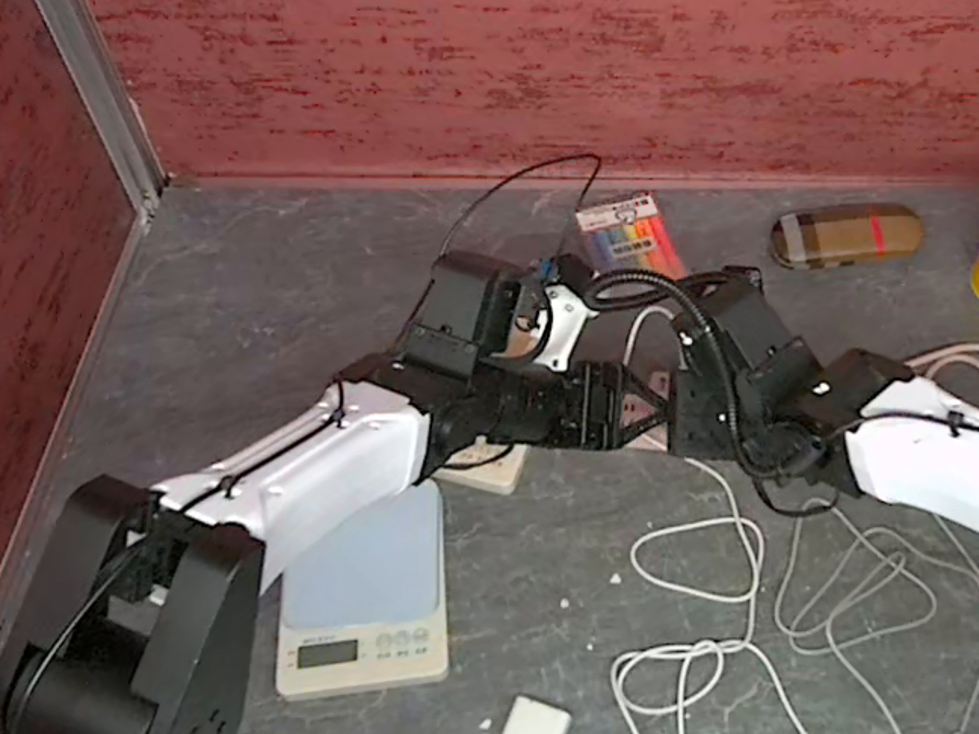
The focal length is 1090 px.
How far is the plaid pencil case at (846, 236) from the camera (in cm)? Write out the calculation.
Edge pixels: (767, 244), (925, 228)
True size: about 17.6 cm
Size in the image = sqrt((925 - 767)^2 + (244 - 228)^2) = 159 px
Depth = focal length * true size / size in the image = 1090 * 17.6 / 159 = 120.7 cm
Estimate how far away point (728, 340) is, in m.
0.70
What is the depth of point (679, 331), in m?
0.73
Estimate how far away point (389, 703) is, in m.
0.87
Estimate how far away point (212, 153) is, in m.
1.24
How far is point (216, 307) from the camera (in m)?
1.12
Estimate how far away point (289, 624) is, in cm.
88.4
